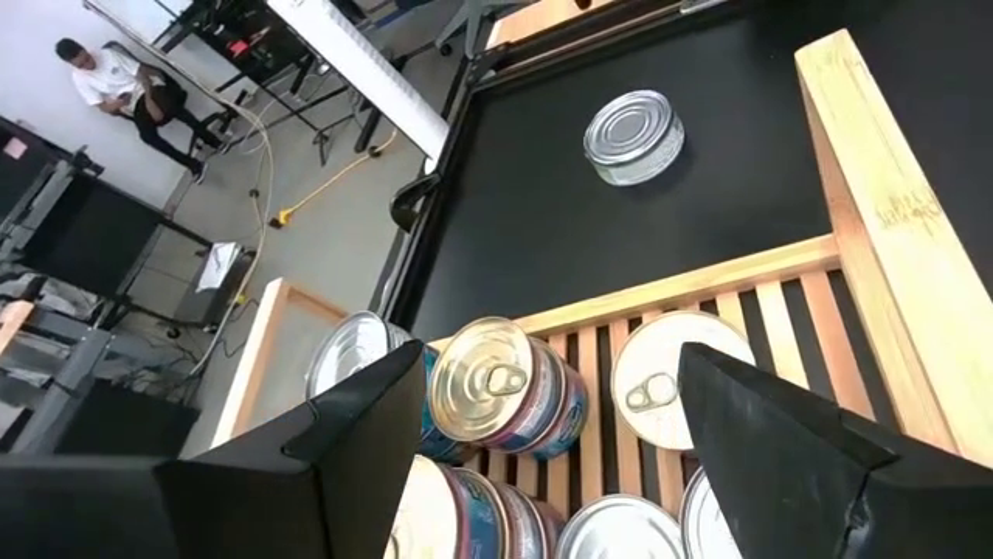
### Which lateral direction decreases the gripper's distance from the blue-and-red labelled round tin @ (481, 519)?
left

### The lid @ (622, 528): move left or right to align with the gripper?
left

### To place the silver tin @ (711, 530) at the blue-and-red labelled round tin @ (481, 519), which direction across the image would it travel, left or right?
left

